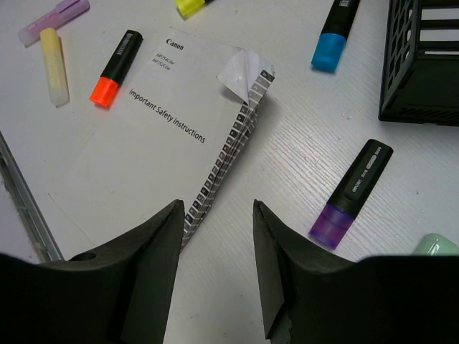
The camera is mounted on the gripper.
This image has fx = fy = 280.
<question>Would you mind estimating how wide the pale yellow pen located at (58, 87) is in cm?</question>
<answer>2.5</answer>
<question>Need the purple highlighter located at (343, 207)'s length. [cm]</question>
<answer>10.4</answer>
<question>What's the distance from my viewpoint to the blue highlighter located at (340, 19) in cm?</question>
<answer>28.5</answer>
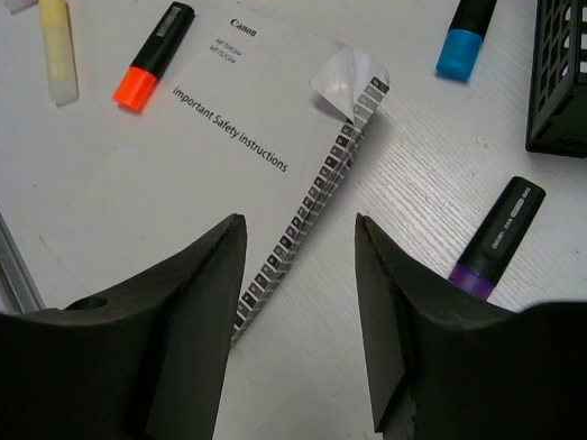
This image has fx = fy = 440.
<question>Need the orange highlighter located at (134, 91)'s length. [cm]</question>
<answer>10.6</answer>
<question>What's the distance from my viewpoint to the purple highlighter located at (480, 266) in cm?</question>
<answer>27.8</answer>
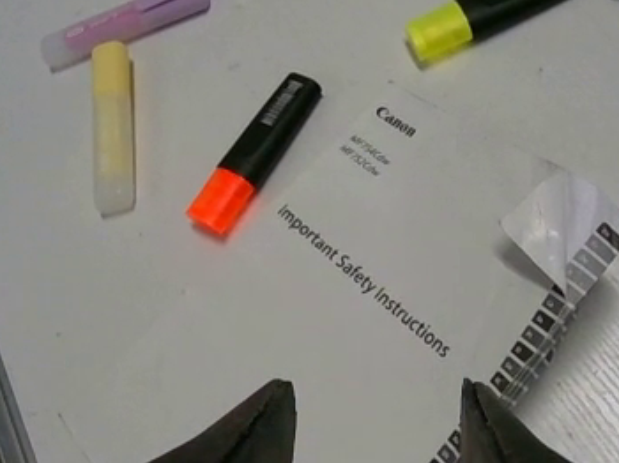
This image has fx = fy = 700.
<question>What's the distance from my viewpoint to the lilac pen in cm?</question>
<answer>44.4</answer>
